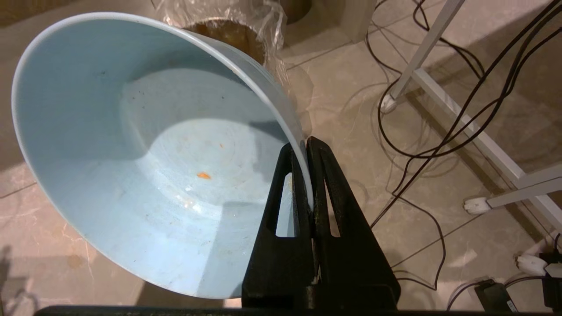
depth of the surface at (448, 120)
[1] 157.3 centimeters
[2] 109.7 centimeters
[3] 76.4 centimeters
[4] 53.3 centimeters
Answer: 3
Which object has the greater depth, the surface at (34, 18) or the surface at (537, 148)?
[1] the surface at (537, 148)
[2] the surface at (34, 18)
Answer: 2
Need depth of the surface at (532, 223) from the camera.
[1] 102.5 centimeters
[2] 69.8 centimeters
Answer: 2
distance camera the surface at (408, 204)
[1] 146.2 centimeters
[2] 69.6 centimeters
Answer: 2
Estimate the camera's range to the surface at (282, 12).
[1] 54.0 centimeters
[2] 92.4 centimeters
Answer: 1
